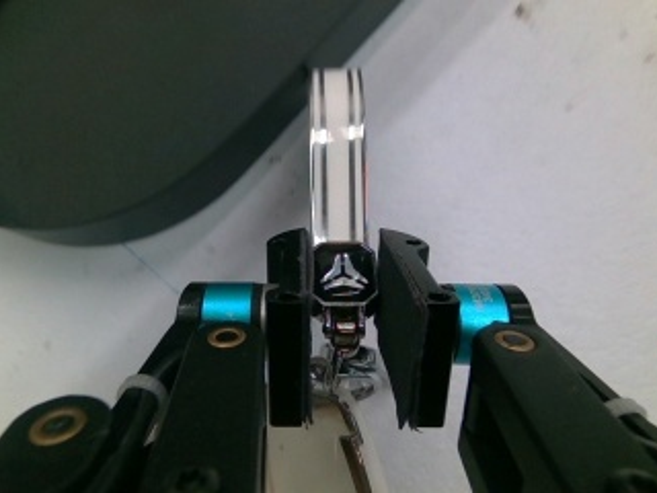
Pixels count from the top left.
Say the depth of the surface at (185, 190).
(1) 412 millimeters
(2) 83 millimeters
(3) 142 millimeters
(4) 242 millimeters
(3) 142 millimeters
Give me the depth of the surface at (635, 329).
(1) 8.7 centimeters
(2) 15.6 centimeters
(2) 15.6 centimeters
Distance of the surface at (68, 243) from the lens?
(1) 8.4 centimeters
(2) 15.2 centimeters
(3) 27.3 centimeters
(2) 15.2 centimeters
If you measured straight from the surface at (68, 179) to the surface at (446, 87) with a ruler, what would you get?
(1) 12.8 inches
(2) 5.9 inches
(2) 5.9 inches
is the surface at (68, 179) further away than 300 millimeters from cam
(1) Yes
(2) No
(2) No
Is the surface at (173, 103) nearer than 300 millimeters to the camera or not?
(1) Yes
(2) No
(1) Yes
